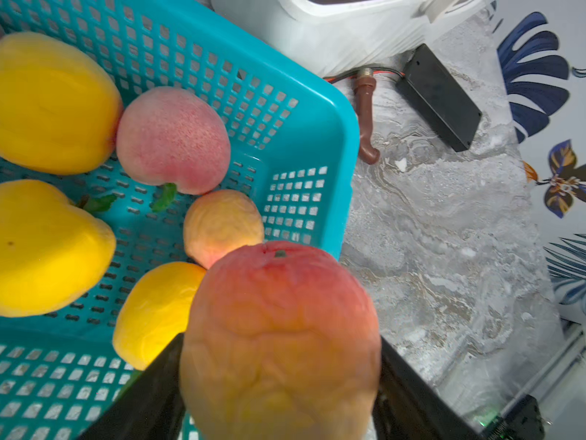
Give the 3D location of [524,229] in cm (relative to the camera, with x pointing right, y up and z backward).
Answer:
(41.3, -1.5, -46.5)

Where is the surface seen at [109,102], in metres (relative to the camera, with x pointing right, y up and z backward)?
(-0.124, 0.074, -0.156)

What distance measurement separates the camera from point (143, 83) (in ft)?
0.627

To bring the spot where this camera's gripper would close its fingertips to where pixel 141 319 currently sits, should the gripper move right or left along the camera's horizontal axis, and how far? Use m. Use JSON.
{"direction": "left", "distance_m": 0.089}

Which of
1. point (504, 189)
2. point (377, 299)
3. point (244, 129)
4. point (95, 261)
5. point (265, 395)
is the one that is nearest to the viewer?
point (265, 395)

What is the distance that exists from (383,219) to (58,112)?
12.89 inches

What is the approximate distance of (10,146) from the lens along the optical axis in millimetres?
136

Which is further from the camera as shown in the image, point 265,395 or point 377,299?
point 377,299

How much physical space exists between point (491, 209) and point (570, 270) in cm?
26.1

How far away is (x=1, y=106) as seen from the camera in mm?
123

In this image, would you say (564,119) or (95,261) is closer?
(95,261)

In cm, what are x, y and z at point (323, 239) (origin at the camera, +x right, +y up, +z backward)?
(2.1, -1.2, -17.4)

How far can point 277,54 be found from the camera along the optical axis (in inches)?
6.40

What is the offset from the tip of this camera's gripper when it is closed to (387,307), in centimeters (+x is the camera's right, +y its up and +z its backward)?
(12.6, -5.9, -23.4)

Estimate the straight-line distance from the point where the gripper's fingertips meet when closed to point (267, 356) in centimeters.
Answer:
3.1

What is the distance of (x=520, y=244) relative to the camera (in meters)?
0.459

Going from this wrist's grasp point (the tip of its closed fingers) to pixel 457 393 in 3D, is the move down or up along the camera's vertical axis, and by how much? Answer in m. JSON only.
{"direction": "down", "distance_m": 0.188}

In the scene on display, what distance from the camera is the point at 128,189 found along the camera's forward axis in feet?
0.686

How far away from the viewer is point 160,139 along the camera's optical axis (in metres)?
0.154

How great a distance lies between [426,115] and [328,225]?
0.284 meters

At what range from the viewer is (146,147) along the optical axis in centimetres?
15.4

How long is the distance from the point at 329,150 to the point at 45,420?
0.239 metres

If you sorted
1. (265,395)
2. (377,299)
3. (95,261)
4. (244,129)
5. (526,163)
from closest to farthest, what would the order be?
(265,395) → (95,261) → (244,129) → (377,299) → (526,163)

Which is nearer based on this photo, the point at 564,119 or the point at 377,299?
the point at 377,299

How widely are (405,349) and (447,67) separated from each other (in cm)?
40.0

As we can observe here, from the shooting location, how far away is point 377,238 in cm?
32.6

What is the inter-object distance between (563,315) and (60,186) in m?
0.855
